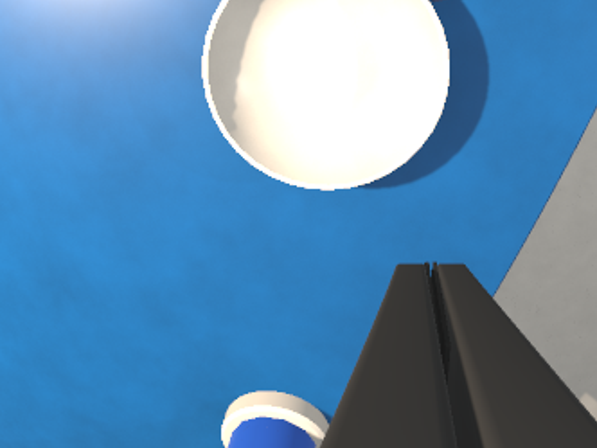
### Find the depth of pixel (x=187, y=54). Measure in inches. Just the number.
12.5

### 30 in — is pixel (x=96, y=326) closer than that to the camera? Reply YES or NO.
YES

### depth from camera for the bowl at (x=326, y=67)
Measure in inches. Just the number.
12.0

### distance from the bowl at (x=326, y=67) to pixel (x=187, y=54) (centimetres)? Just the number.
8.6

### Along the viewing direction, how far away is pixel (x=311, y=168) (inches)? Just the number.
12.4

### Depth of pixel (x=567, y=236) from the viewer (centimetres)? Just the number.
113.3

